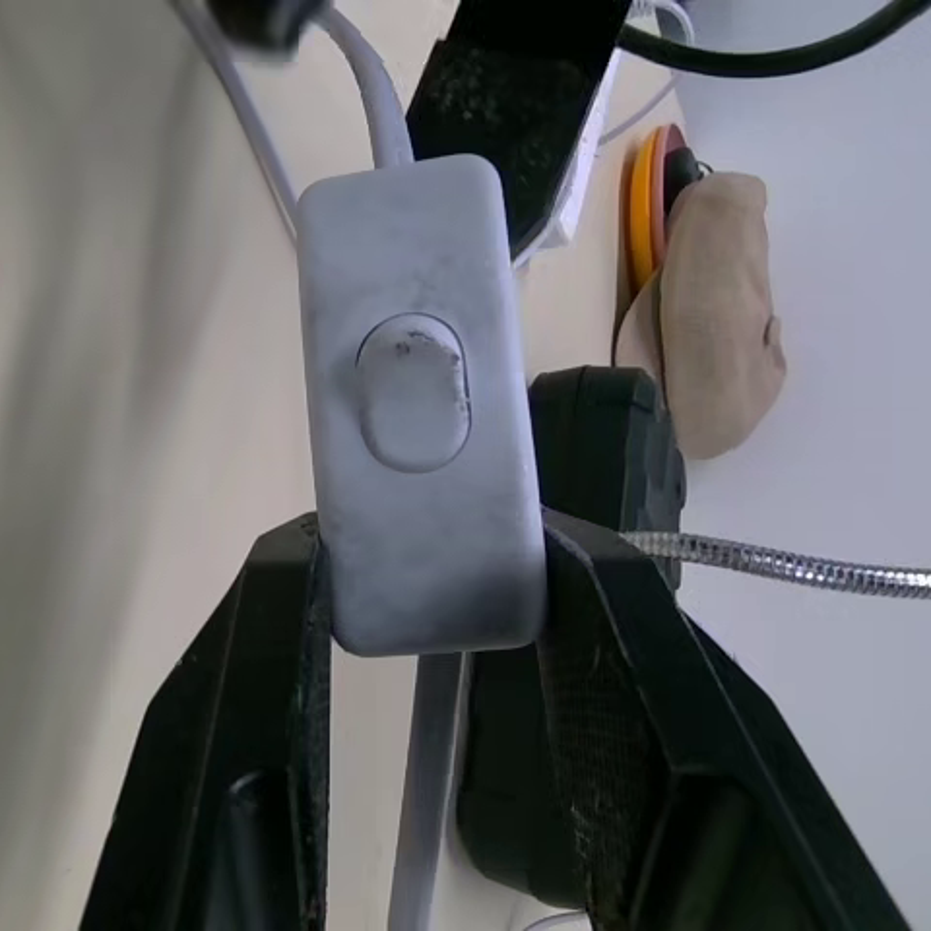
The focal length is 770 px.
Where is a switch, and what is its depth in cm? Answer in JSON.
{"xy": [421, 505], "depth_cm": 8.2}
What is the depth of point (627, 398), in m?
0.355
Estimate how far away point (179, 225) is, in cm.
19.8
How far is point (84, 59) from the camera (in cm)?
17.4
